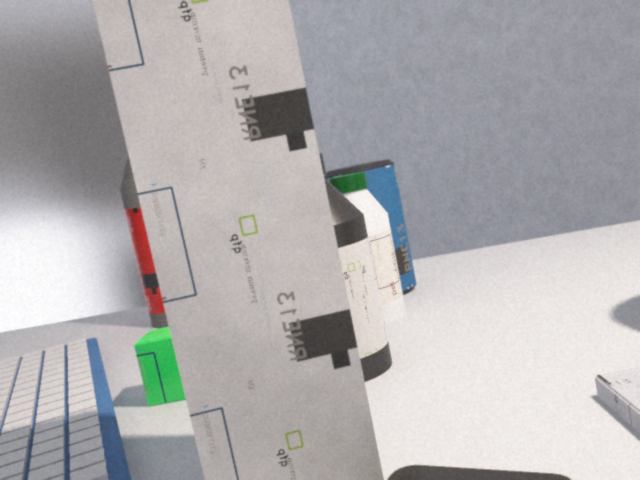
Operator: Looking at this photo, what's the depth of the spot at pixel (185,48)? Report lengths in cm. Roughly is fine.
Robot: 24 cm
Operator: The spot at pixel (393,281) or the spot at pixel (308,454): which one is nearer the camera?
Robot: the spot at pixel (308,454)
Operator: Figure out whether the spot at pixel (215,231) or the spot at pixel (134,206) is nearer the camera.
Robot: the spot at pixel (215,231)
